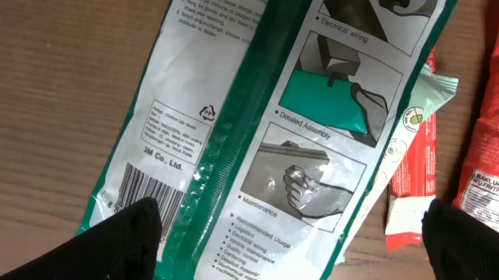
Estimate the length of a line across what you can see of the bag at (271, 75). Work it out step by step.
Physical span ~ 12.5 cm
Edge pixels: (163, 25), (390, 132)
Apparent span = sqrt((390 - 163)**2 + (132 - 25)**2) = 251 px
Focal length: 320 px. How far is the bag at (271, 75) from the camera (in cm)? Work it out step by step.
Distance from the camera = focal length * physical span / apparent span = 320 * 12.5 / 251 = 15.9 cm
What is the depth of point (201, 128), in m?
0.15
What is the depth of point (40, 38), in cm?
17.3
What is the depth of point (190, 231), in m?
0.16
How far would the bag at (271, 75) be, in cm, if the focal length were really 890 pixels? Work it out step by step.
Distance from the camera = focal length * physical span / apparent span = 890 * 12.5 / 251 = 44.3 cm
